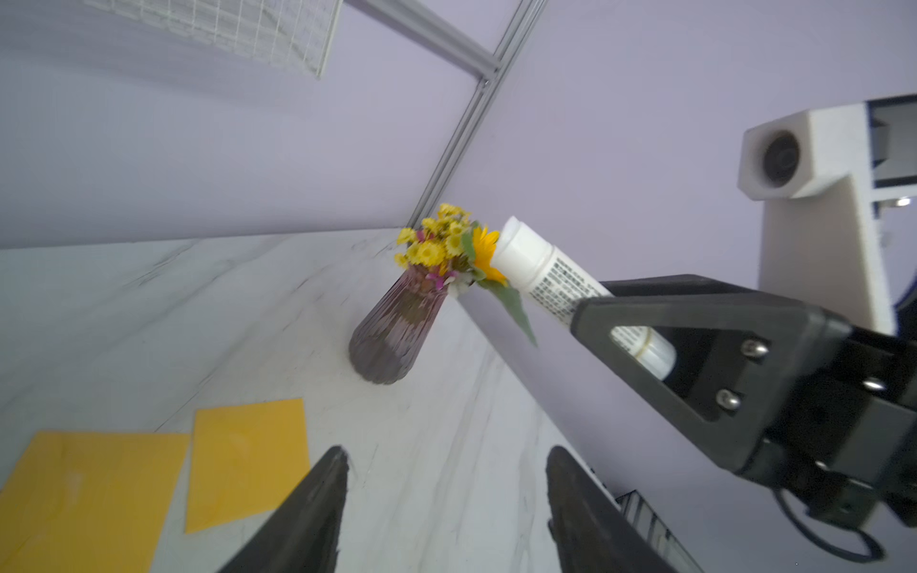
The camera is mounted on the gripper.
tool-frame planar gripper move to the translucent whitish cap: Right: 3.2 cm / up: 3.6 cm
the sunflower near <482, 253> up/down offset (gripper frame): Down: 4.2 cm
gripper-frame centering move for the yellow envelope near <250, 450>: Left: 21.9 cm / down: 22.4 cm
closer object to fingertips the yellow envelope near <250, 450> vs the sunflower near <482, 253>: The sunflower
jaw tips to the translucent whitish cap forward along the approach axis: 6.8 cm
